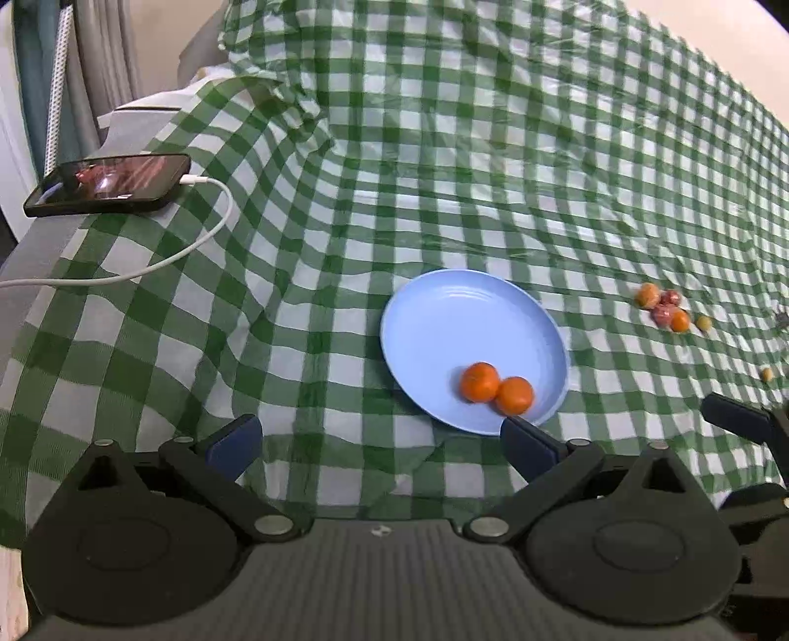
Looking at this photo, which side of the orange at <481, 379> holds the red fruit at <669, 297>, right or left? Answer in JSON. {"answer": "right"}
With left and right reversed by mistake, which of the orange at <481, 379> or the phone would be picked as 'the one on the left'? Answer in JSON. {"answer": "the orange"}
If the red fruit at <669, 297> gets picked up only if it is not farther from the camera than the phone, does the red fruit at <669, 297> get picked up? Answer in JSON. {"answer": "no"}
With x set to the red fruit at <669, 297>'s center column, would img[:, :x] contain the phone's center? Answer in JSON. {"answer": "yes"}
